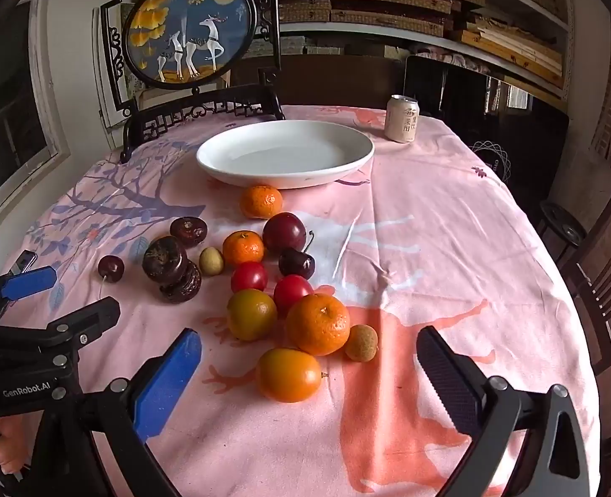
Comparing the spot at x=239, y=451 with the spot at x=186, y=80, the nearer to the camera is the spot at x=239, y=451.
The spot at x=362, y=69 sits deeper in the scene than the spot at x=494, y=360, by 805mm.
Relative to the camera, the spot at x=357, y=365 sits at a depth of 164mm.
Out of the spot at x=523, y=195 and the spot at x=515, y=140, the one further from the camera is the spot at x=515, y=140.
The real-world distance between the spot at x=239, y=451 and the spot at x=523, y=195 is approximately 1508mm.
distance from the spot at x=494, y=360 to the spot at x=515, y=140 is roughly 2129mm
